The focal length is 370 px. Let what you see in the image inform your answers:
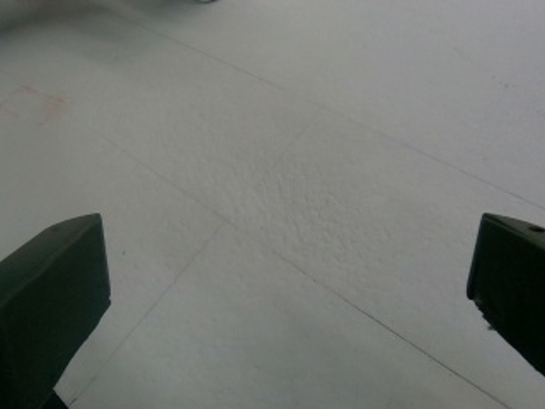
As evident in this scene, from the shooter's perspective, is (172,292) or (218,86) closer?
(172,292)

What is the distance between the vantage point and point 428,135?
0.702ft

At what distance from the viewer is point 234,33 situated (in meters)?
0.265

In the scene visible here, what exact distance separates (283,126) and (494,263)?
15.3cm

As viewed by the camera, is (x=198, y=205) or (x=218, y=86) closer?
(x=198, y=205)

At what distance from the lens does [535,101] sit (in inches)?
8.71

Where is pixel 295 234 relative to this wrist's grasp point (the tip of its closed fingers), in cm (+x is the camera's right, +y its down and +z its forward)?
(0.9, 0.7, 7.6)

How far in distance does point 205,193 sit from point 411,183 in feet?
0.364

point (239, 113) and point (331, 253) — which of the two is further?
point (239, 113)

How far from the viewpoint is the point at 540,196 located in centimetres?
19.3

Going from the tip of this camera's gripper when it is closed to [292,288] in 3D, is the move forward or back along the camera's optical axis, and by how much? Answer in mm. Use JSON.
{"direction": "forward", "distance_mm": 63}

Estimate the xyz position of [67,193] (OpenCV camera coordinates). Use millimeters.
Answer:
(-120, -6, 210)

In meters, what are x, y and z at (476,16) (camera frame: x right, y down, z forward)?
(0.138, -0.128, 0.258)

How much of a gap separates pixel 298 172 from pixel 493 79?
13.5 centimetres

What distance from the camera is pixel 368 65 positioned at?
0.242 metres

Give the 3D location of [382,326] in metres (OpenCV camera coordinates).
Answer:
(0.049, 0.054, 0.166)

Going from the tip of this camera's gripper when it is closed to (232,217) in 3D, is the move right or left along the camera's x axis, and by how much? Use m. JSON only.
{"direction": "left", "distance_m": 0.024}

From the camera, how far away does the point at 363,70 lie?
0.240 m

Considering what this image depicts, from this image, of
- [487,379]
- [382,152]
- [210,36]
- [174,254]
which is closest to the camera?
[487,379]

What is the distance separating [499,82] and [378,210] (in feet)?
0.388

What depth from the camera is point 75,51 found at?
26.8 centimetres

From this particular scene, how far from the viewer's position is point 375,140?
21.4 centimetres

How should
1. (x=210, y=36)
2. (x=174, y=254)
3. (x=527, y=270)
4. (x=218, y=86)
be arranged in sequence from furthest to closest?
(x=210, y=36) → (x=218, y=86) → (x=174, y=254) → (x=527, y=270)

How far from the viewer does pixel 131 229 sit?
0.196 metres

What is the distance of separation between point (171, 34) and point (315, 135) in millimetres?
142

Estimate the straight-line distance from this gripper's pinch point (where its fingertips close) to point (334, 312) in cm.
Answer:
7.5

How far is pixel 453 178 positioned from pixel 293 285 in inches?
4.06
